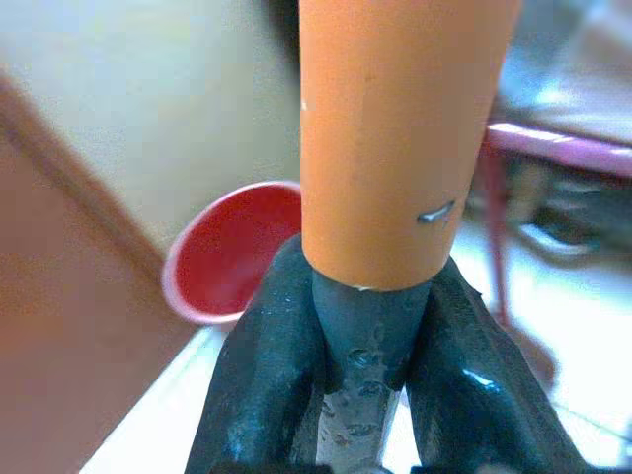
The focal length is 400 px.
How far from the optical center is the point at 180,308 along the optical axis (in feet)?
2.127

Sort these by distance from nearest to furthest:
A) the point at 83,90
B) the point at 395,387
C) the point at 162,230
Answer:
the point at 395,387, the point at 83,90, the point at 162,230

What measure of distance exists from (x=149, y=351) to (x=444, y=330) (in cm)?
97.3

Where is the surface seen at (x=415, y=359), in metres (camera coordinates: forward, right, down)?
(0.071, 0.017, 0.022)

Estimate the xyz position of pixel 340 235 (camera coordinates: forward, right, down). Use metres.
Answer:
(0.057, 0.003, 0.000)

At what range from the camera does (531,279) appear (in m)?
0.869

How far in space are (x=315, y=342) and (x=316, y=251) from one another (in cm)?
1.6

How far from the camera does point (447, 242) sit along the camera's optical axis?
60 mm

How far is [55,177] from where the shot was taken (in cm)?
61.1

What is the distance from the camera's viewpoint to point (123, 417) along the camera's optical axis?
91.5 cm

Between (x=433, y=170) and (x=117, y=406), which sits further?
(x=117, y=406)

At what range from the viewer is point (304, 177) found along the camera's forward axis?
5.9 centimetres

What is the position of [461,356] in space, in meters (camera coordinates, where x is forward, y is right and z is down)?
(0.061, 0.021, 0.018)

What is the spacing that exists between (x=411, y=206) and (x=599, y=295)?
978 mm

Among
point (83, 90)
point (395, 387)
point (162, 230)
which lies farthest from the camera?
point (162, 230)

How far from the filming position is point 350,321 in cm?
6.4

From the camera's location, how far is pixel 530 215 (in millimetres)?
860

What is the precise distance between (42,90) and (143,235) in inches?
11.89

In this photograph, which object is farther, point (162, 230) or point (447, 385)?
point (162, 230)

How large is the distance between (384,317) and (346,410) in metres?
0.029

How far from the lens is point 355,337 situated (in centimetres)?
6.6

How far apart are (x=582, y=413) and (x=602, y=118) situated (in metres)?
0.491

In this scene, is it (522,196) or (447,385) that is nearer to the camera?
(447,385)
